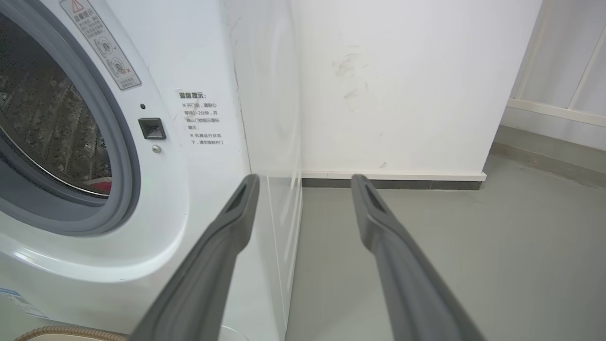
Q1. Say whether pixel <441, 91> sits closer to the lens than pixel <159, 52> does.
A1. No

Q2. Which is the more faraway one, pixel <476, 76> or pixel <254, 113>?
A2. Pixel <476, 76>

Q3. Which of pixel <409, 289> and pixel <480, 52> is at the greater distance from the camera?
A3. Pixel <480, 52>

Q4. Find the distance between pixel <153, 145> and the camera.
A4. About 24.2 cm

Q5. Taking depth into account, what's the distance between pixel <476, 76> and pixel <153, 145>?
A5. About 87.2 cm

